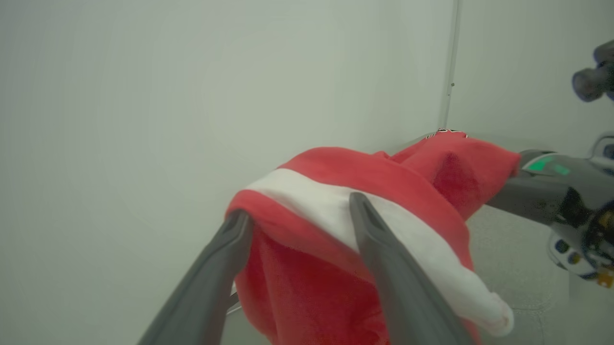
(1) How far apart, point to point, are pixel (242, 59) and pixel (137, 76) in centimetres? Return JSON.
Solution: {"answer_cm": 22.7}
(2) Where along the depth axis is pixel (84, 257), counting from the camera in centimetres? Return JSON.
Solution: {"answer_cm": 42.5}
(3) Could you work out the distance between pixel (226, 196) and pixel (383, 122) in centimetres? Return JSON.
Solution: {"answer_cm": 78.4}
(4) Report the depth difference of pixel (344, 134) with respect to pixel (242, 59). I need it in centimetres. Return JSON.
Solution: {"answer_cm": 35.1}
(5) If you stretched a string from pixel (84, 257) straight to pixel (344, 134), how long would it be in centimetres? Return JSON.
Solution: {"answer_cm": 81.1}
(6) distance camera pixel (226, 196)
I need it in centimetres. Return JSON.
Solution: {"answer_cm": 61.5}
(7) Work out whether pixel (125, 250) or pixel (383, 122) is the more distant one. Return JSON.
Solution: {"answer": "pixel (383, 122)"}
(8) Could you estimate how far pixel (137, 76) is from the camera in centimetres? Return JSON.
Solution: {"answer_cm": 41.7}
